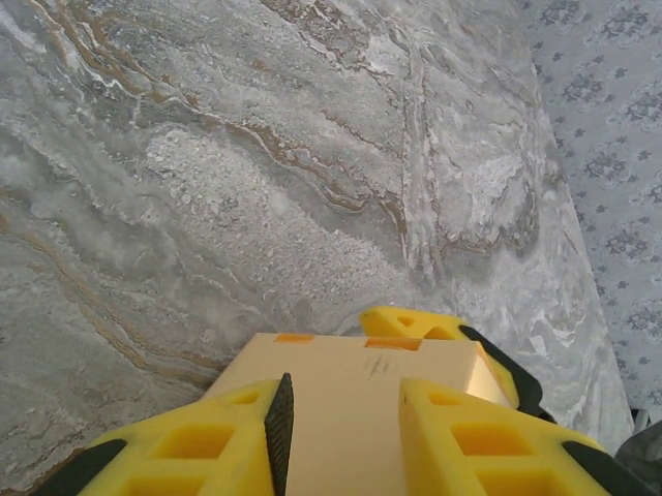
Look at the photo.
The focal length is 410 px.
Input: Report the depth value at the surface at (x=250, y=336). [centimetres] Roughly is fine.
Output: around 18 centimetres
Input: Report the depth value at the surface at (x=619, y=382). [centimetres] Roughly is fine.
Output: around 53 centimetres
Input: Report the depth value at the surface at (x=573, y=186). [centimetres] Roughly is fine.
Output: around 59 centimetres
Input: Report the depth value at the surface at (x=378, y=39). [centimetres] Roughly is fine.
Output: around 29 centimetres
